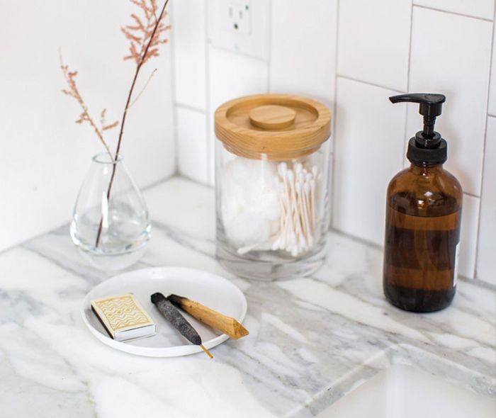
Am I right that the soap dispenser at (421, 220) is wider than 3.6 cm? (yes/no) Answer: Yes
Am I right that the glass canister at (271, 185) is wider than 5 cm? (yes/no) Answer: Yes
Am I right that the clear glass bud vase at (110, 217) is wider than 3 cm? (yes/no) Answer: Yes
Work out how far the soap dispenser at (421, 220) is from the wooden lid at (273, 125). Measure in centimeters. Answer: ~14.6 cm
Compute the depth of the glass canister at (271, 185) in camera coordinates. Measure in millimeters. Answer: ~1058 mm
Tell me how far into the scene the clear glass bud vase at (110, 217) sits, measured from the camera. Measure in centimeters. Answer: ~113.1 cm
